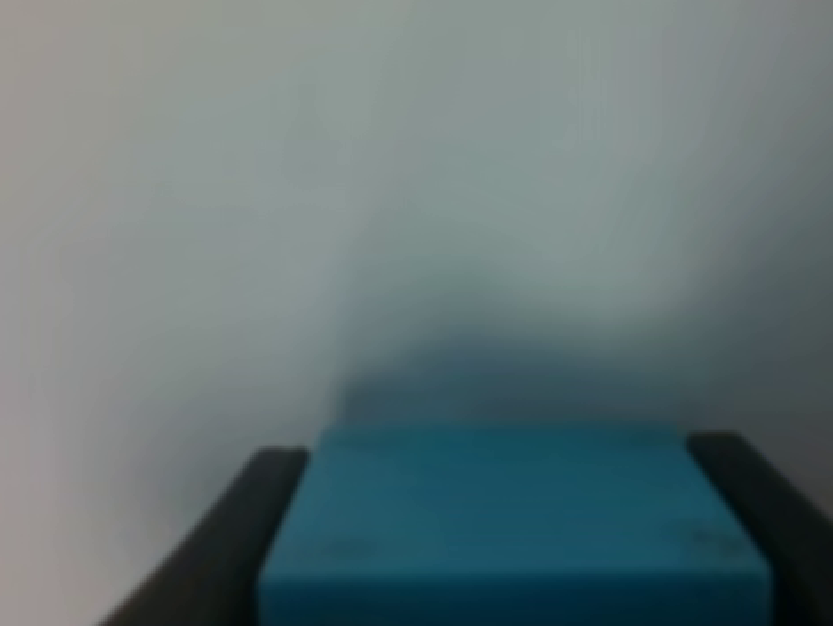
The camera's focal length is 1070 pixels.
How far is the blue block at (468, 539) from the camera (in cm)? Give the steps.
True span ≈ 4.7 cm
Endpoints: (276, 539), (748, 539)
Span in pixels = 748 - 276 = 472 px
Distance = focal length * true span / span in pixels = 1070 * 4.7 / 472 = 10.7 cm
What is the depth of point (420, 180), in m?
0.14
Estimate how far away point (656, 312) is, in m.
0.13
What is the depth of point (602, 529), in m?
0.11
